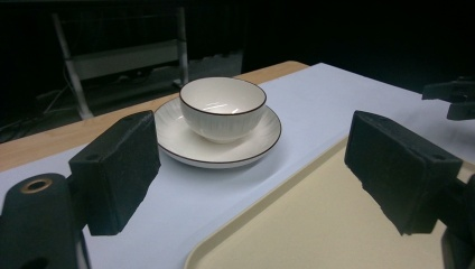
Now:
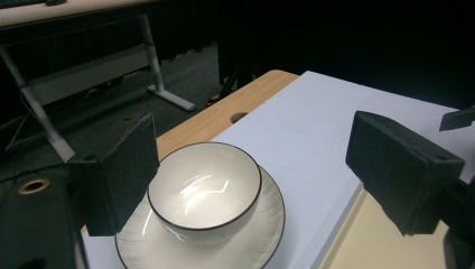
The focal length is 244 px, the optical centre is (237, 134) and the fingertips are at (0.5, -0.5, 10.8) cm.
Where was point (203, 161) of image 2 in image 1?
[223, 92]
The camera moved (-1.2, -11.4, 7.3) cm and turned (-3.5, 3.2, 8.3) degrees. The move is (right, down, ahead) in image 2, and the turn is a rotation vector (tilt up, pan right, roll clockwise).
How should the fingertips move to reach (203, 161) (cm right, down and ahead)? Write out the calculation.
Same point in image 1: (223, 92)
Lens distortion: small
Corrected for the turn = (223, 92) rotated by (3.5, -3.2, -8.3) degrees = (202, 80)
Parallax in y = 80 - 161 = -81 px
Pixels from centre = 80 - 134 = -54 px
Depth = (focal length · move down - pixels from centre · move ahead) / parallax = (244 · (-11.4) - (-54) · 7.3) / (-81) = (-2781.6 - (-394.2)) / (-81) = -2387.4 / (-81) = 29.5 cm
Right of the camera = (x - centre x) · depth / focal length = (203 - 237) · 29.5 / 244 = -4.1 cm
Down from the camera = (y - centre y) · depth / focal length = (161 - 134) · 29.5 / 244 = 3.3 cm
From the fingertips = (right, down, depth) - fingertips = (-4.1, 3.3, 29.5) - (0.5, -0.5, 10.8) = (-4.6, 3.8, 18.7) cm
Between the fingers? no
